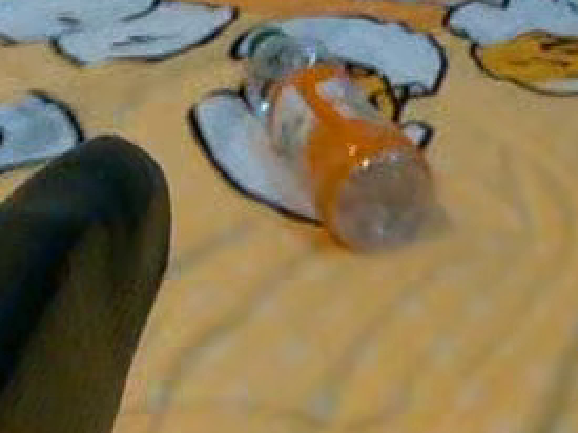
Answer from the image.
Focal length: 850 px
> Say the depth of point (417,217). Use m. Digits only.
0.378
> Which has the larger depth value, point (291,150) or point (129,57)?
point (129,57)
> Is point (15,387) or is point (352,186) the farther one from the camera?
point (352,186)
